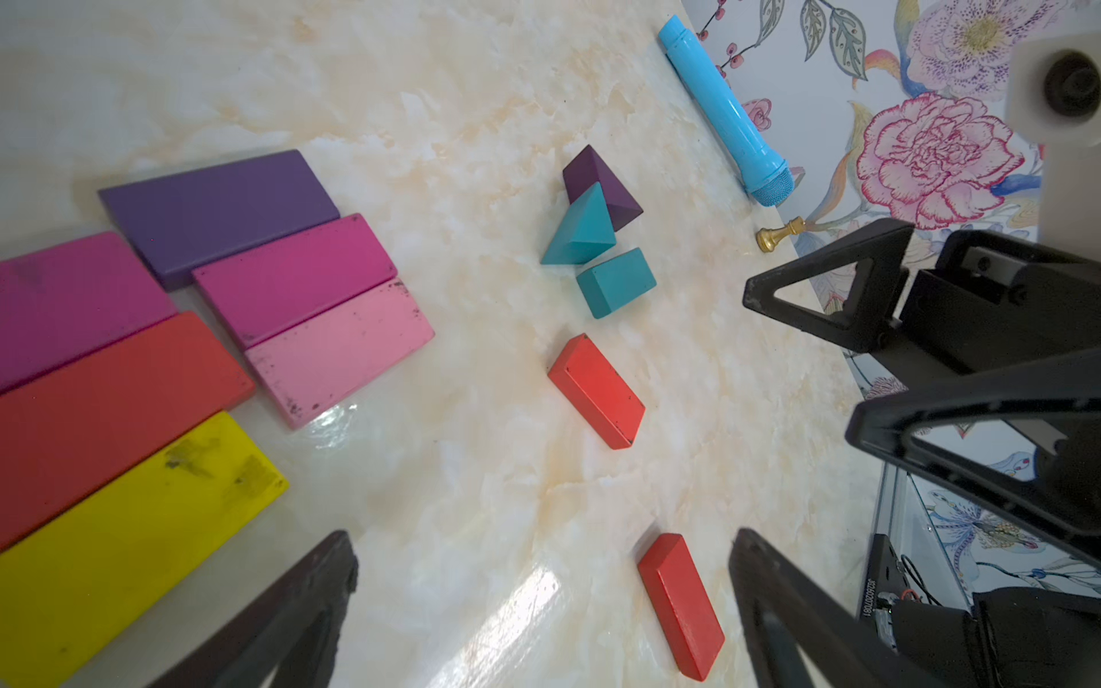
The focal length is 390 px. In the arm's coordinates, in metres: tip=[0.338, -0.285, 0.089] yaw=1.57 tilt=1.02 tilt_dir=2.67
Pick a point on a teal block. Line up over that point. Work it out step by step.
Teal block: pixel (613, 282)
Where the gripper would land: (425, 536)
Error right in the image ≈ 0.102 m
Error up in the image ≈ 0.135 m
Image right, in the arm's axes = (cos(yaw), sin(yaw)) = (cos(1.57), sin(1.57)) = (0.001, 1.000)
Image up, in the arm's axes = (-sin(yaw), cos(yaw)) = (-1.000, 0.001)
Move = error right × image right + error up × image up = 0.102 × (0.001, 1.000) + 0.135 × (-1.000, 0.001) = (-0.135, 0.102) m
New position = tip + move = (0.338, -0.285) + (-0.135, 0.102) = (0.203, -0.183) m
Length of the move = √((-0.135)² + 0.102²) = 0.169 m
Lined up before the move (within 0.02 m)? 0.169 ≥ 0.02, so no
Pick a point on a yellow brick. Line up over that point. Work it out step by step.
Yellow brick: pixel (89, 571)
Where the gripper would land: (425, 536)
Error right in the image ≈ -0.089 m
Error up in the image ≈ -0.004 m
Image right, in the arm's axes = (cos(yaw), sin(yaw)) = (cos(1.57), sin(1.57)) = (0.001, 1.000)
Image up, in the arm's axes = (-sin(yaw), cos(yaw)) = (-1.000, 0.001)
Move = error right × image right + error up × image up = -0.089 × (0.001, 1.000) + (-0.004) × (-1.000, 0.001) = (0.004, -0.089) m
New position = tip + move = (0.338, -0.285) + (0.004, -0.089) = (0.342, -0.374) m
Length of the move = √(0.004² + (-0.089)²) = 0.089 m
Lined up before the move (within 0.02 m)? 0.089 ≥ 0.02, so no
